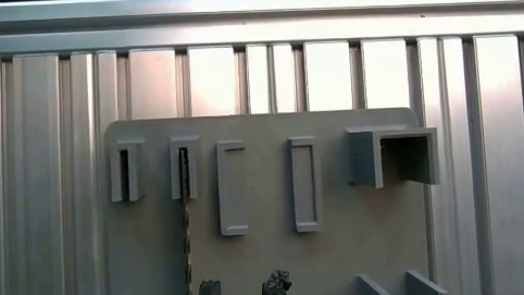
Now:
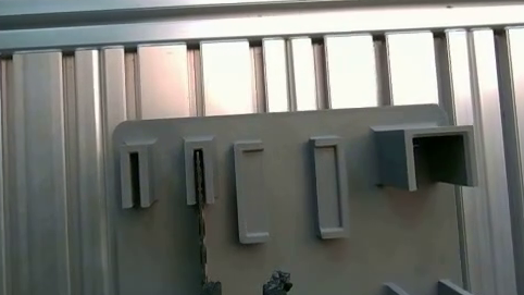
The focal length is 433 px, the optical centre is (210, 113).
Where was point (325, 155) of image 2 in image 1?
[301, 154]
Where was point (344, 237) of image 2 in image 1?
[318, 231]
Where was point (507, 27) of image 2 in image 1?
[474, 36]
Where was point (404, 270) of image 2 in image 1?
[375, 262]
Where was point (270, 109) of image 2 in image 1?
[252, 111]
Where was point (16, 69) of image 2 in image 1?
[16, 71]
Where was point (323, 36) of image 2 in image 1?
[303, 43]
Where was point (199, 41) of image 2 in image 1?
[187, 47]
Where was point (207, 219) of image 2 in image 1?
[191, 212]
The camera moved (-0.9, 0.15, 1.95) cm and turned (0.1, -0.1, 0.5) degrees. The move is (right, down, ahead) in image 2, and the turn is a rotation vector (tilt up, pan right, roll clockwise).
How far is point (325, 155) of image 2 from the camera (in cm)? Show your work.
In image 1: (301, 154)
Lens distortion: small
With the camera's turn undone = (301, 154) rotated by (-0.1, 0.1, -0.5) degrees = (302, 154)
Parallax in x = 302 - 325 = -23 px
Pixels from centre = 302 - 210 = 92 px
Depth = (focal length * move right - pixels from centre * move ahead) / parallax = (433 * (-0.9) - 92 * 1.95) / (-23) = (-389.7 - 179.4) / (-23) = -569.1 / (-23) = 24.7 cm
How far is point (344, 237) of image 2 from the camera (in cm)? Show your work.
In image 1: (318, 231)
Lens distortion: small
With the camera's turn undone = (318, 231) rotated by (-0.1, 0.1, -0.5) degrees = (320, 231)
Parallax in x = 320 - 344 = -24 px
Pixels from centre = 320 - 210 = 110 px
Depth = (focal length * move right - pixels from centre * move ahead) / parallax = (433 * (-0.9) - 110 * 1.95) / (-24) = (-389.7 - 214.5) / (-24) = -604.2 / (-24) = 25.2 cm
